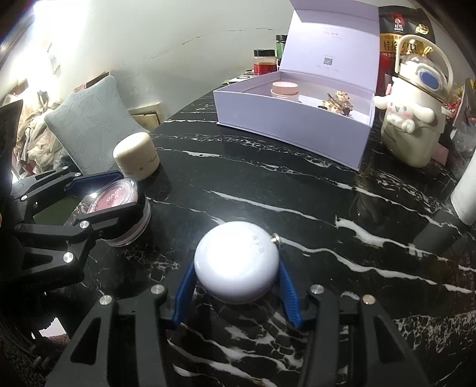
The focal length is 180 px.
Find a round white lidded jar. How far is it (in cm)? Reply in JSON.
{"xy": [236, 262], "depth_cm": 9.2}
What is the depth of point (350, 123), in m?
0.149
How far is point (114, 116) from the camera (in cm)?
66.3
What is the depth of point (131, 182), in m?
0.139
